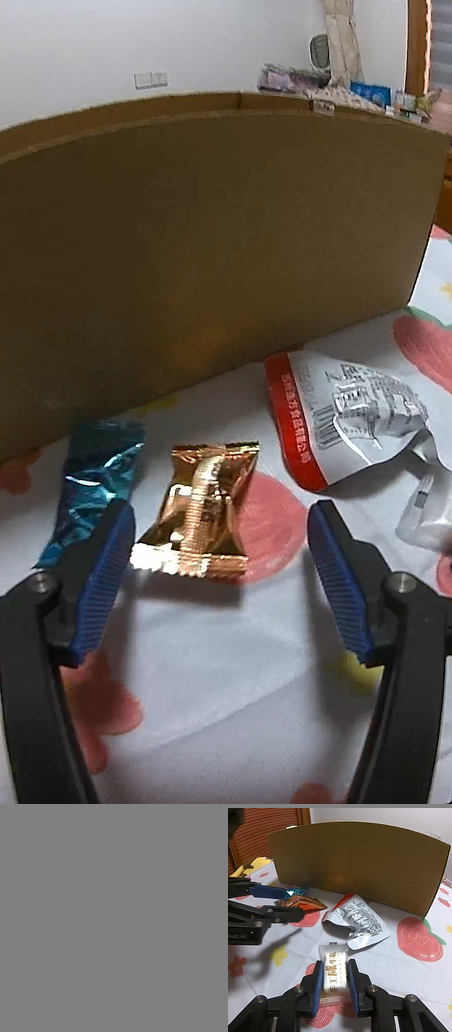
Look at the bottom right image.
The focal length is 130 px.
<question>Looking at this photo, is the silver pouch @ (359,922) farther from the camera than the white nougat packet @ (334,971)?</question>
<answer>yes</answer>
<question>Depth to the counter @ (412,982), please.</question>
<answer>Looks like 10.9 centimetres.</answer>
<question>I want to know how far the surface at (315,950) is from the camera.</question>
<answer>Maybe 14.2 centimetres.</answer>
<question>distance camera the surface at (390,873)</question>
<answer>It's roughly 16.2 centimetres from the lens.</answer>
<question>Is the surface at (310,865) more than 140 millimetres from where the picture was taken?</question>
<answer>yes</answer>
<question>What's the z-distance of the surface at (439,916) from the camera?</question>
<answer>I'd say 18.4 centimetres.</answer>
